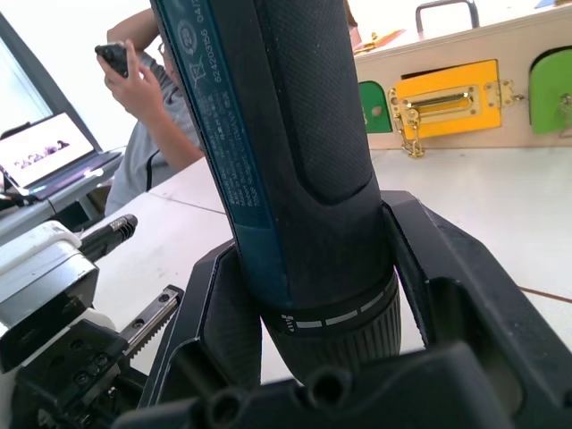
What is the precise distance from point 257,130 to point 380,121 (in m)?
0.399

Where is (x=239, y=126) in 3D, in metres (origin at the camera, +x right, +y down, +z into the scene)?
(-0.008, -0.015, 0.062)

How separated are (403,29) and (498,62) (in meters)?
0.163

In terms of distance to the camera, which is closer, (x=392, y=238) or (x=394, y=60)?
(x=392, y=238)

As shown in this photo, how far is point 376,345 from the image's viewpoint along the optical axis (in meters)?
0.083

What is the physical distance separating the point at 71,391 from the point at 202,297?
89 mm

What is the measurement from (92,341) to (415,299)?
12.4 cm

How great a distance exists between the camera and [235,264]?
84 mm

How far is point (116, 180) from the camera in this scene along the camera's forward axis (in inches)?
37.10

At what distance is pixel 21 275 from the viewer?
0.405 ft

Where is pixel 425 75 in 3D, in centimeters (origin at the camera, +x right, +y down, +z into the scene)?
(14.3, -14.1, 36.2)

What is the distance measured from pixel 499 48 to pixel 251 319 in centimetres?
35.8

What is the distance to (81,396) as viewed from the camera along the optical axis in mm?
120

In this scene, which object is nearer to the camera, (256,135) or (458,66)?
(256,135)

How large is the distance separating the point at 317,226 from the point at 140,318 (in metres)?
0.131

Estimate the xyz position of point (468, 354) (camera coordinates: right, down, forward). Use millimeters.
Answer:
(23, 18, 45)

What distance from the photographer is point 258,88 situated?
6.0 cm

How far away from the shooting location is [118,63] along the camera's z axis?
734 mm

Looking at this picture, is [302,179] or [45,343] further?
[45,343]

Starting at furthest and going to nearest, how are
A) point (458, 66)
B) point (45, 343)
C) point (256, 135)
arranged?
point (458, 66), point (45, 343), point (256, 135)

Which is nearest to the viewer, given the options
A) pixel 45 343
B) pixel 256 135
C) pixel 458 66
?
pixel 256 135

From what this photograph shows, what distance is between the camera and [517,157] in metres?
0.350

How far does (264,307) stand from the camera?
81 mm
